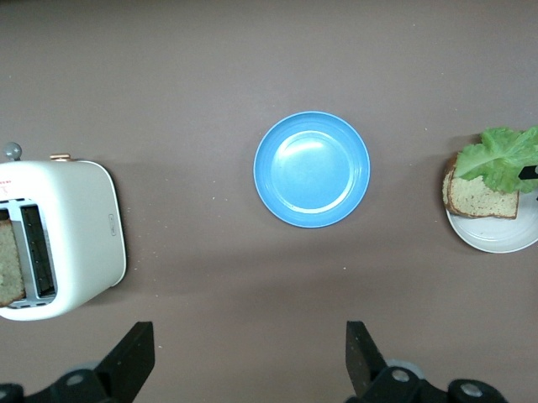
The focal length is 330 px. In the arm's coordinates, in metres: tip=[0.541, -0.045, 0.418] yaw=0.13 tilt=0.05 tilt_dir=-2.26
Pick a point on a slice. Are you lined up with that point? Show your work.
Slice: pixel (12, 285)
Going straight down, the gripper lands at: (275, 211)
Error right in the picture ~ -0.344 m
Error up in the picture ~ -0.070 m
Picture right, in the arm's axes = (cos(yaw), sin(yaw)) = (cos(0.13), sin(0.13)) = (0.992, 0.130)
Picture up, in the arm's axes = (-sin(yaw), cos(yaw)) = (-0.130, 0.992)
Move = error right * picture right + error up * picture up = -0.344 * (0.992, 0.130) + (-0.070) * (-0.130, 0.992) = (-0.332, -0.114) m
New position = tip + move = (0.541, -0.045) + (-0.332, -0.114) = (0.209, -0.159) m
Length of the move = sqrt((-0.332)**2 + (-0.114)**2) = 0.351 m
Lined up (within 0.02 m)? 0.351 >= 0.02, so no
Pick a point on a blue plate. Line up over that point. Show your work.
Blue plate: pixel (313, 159)
Going straight down, the gripper lands at: (275, 211)
Error right in the picture ~ 0.067 m
Error up in the picture ~ 0.089 m
Picture right, in the arm's axes = (cos(yaw), sin(yaw)) = (cos(0.13), sin(0.13)) = (0.992, 0.130)
Picture up, in the arm's axes = (-sin(yaw), cos(yaw)) = (-0.130, 0.992)
Move = error right * picture right + error up * picture up = 0.067 * (0.992, 0.130) + 0.089 * (-0.130, 0.992) = (0.055, 0.097) m
New position = tip + move = (0.541, -0.045) + (0.055, 0.097) = (0.596, 0.052) m
Length of the move = sqrt(0.055**2 + 0.097**2) = 0.112 m
Lined up already (within 0.02 m)? 0.112 >= 0.02, so no
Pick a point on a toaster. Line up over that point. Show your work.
Toaster: pixel (59, 201)
Going straight down, the gripper lands at: (275, 211)
Error right in the picture ~ -0.288 m
Error up in the picture ~ 0.038 m
Picture right, in the arm's axes = (cos(yaw), sin(yaw)) = (cos(0.13), sin(0.13)) = (0.992, 0.130)
Picture up, in the arm's axes = (-sin(yaw), cos(yaw)) = (-0.130, 0.992)
Move = error right * picture right + error up * picture up = -0.288 * (0.992, 0.130) + 0.038 * (-0.130, 0.992) = (-0.291, 0.000) m
New position = tip + move = (0.541, -0.045) + (-0.291, 0.000) = (0.250, -0.045) m
Length of the move = sqrt((-0.291)**2 + 0.000**2) = 0.291 m
Lined up already (within 0.02 m)? 0.291 >= 0.02, so no
